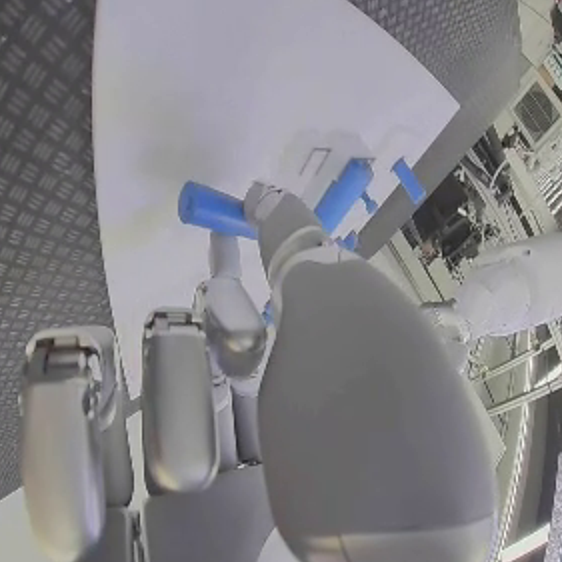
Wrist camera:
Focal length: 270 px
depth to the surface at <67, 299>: 4.9 inches
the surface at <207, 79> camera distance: 3.6 inches
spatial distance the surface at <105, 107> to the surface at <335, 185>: 5.9 inches
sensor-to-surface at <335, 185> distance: 7.4 inches
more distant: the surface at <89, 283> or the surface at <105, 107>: the surface at <89, 283>
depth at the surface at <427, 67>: 7.0 inches
